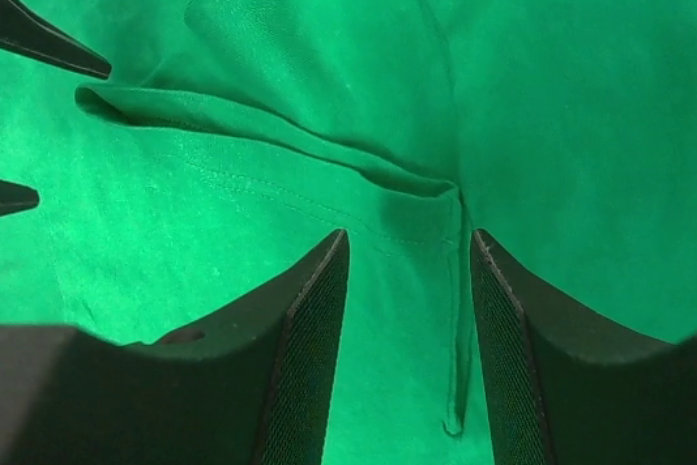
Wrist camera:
the green cloth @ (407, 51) depth value - 16.8 centimeters
